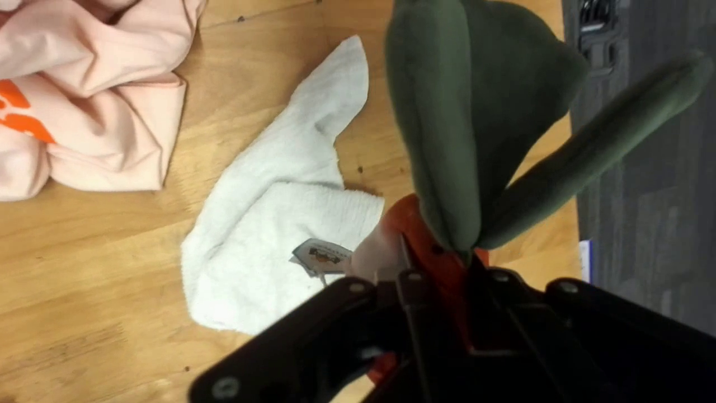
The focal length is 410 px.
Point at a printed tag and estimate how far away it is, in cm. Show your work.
Pixel: (323, 254)
Edge pixels: (314, 274), (326, 241)
Size in the image = sqrt((326 - 314)^2 + (274 - 241)^2) = 35 px
True size ≈ 3.2 cm
Depth = focal length * true size / size in the image = 410 * 3.2 / 35 = 37.5 cm
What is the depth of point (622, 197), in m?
1.589
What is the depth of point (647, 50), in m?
1.427
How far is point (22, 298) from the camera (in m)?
0.372
